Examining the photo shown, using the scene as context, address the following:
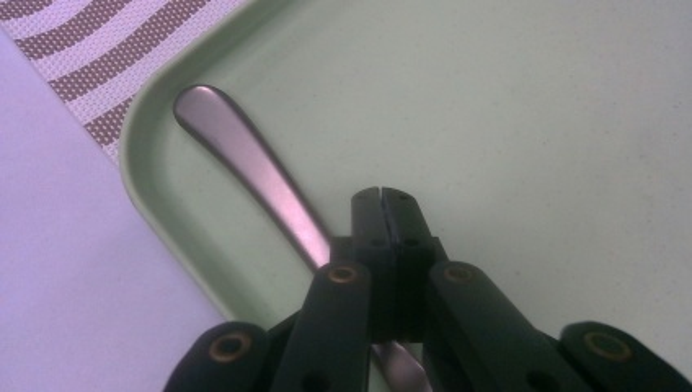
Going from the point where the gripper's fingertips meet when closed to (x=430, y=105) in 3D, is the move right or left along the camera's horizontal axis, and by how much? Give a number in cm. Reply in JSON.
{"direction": "right", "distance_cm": 2.0}

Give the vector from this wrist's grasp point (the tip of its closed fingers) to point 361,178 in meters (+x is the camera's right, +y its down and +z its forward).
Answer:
(-0.004, -0.013, 0.006)

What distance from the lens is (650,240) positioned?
0.114m

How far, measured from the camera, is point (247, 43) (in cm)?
12.7

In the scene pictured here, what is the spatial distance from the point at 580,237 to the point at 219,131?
124 millimetres

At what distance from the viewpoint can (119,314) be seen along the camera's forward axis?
4.50 inches

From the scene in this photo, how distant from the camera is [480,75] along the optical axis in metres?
0.126

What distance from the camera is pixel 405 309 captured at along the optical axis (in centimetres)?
7.8

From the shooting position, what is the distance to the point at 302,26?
5.12 inches

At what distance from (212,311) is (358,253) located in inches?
2.52

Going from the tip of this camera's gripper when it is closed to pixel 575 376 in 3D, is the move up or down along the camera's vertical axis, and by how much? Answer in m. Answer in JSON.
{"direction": "down", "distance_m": 0.017}

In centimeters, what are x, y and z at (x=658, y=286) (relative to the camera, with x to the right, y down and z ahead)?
(9.9, 2.9, 11.1)

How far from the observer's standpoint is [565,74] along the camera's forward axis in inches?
4.94

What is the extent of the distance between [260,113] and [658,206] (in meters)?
0.137

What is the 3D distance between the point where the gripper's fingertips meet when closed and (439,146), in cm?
3.4

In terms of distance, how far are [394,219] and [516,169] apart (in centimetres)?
5.9

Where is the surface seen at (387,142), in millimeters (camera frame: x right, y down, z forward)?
(14, -18, 121)

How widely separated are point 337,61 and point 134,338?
0.378 feet

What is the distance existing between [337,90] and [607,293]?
0.111 metres

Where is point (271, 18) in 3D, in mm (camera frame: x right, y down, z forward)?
(-27, -64, 128)

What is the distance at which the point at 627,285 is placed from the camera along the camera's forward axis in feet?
0.366

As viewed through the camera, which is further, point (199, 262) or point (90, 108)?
point (90, 108)

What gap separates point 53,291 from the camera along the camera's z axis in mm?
116
